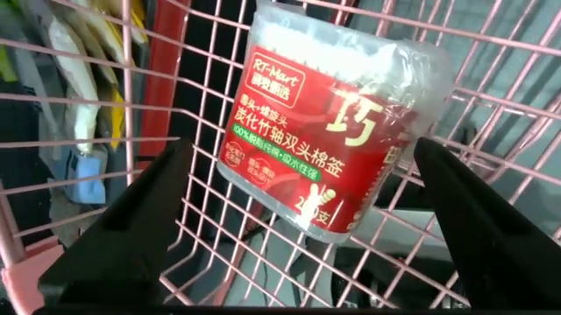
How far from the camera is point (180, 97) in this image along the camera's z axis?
0.493 m

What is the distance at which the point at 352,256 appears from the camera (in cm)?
65.8

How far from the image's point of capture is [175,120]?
1.732ft

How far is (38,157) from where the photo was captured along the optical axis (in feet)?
2.128

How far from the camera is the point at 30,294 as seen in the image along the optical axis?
18.2 cm
